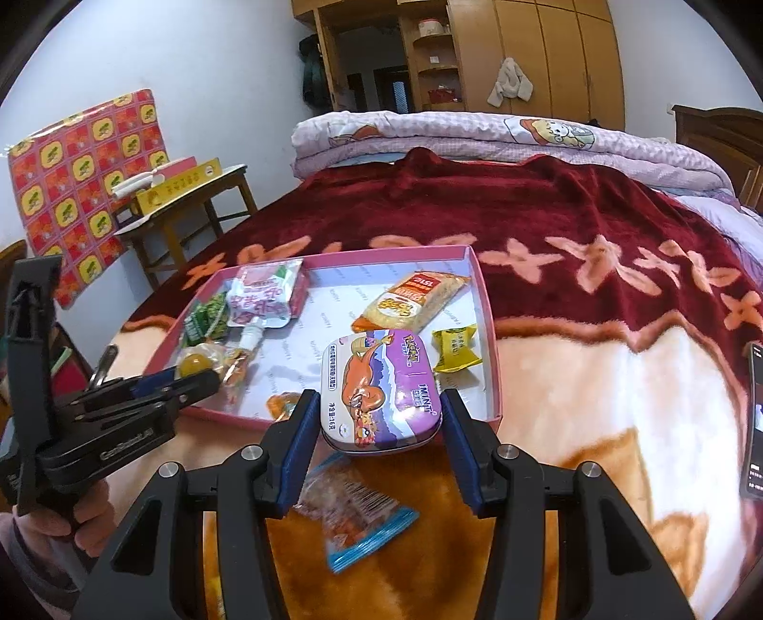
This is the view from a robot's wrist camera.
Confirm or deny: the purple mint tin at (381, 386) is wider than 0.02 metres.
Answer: yes
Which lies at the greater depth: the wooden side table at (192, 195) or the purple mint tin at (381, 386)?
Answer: The wooden side table is more distant.
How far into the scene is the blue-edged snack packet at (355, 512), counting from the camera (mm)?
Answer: 120 millimetres from the camera.
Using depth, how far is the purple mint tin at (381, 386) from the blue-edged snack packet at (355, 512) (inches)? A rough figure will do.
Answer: That's roughly 3 inches.
